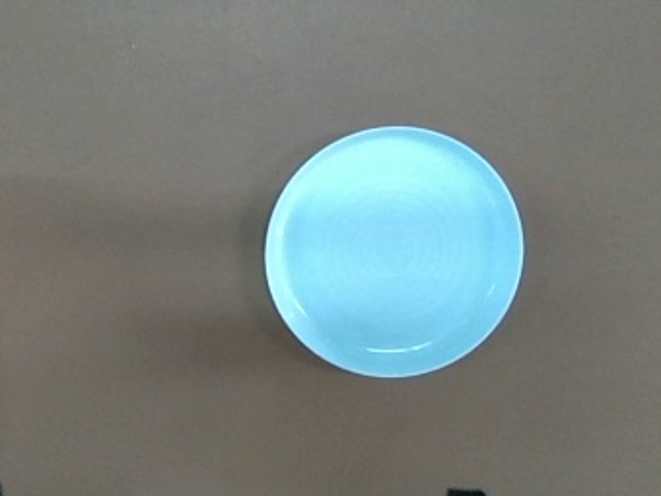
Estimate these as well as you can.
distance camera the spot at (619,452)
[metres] 0.60
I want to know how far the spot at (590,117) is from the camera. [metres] 0.55
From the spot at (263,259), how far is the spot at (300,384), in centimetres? 10
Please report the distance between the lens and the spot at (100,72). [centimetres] 52
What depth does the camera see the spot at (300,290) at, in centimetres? 56
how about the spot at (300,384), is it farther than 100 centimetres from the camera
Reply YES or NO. NO
